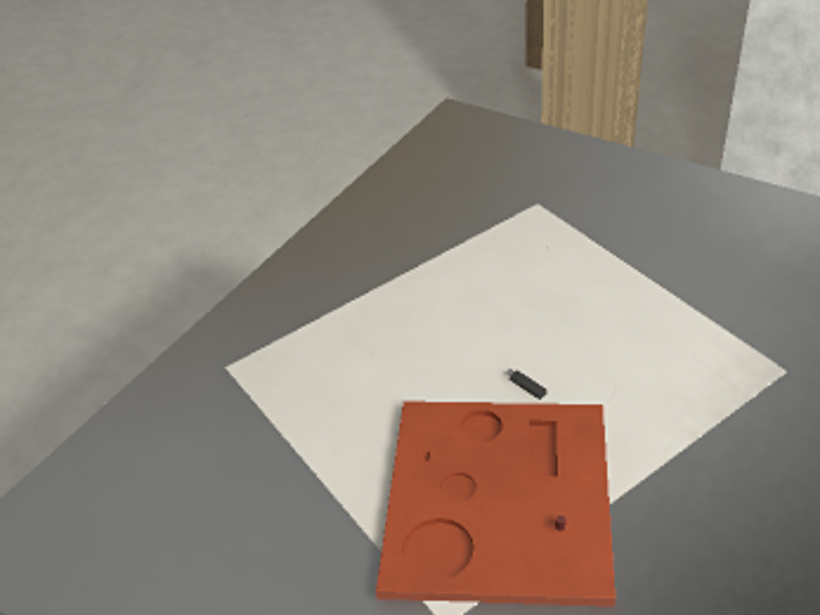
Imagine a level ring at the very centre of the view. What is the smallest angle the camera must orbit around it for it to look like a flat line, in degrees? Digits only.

42

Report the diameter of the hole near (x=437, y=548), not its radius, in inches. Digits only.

2

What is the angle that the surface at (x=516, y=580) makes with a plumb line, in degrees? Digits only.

90

